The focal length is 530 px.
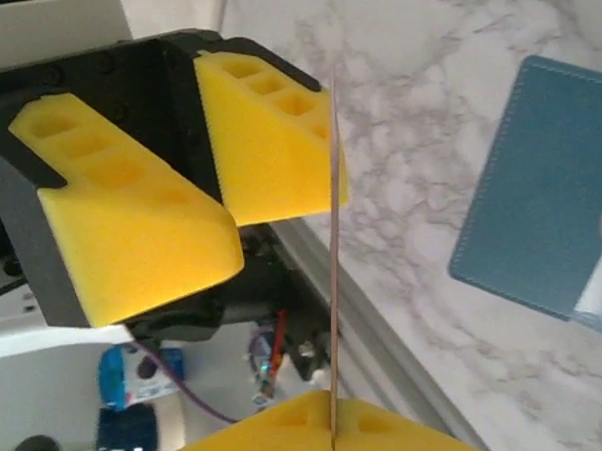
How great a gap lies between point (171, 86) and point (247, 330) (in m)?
0.460

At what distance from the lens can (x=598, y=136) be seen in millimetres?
211

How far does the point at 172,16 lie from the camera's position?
0.652m

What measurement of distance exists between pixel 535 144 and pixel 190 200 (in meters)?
0.187

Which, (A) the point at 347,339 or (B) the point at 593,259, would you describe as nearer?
(B) the point at 593,259

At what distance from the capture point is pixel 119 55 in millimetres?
162

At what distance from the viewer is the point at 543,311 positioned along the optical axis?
25.1 centimetres

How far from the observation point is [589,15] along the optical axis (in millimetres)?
229

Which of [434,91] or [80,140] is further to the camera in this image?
[434,91]

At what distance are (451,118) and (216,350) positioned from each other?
49.8 centimetres

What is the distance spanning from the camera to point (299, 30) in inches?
18.82

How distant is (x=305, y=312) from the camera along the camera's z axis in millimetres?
463

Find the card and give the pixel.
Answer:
(335, 268)

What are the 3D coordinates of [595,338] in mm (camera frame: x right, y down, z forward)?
(134, 51, 230)

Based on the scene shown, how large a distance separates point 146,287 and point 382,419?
0.193 feet

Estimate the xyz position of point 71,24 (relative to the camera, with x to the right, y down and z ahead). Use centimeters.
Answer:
(-7.0, -6.1, 16.3)

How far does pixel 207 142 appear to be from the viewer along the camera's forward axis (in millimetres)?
172

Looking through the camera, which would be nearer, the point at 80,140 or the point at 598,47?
the point at 80,140
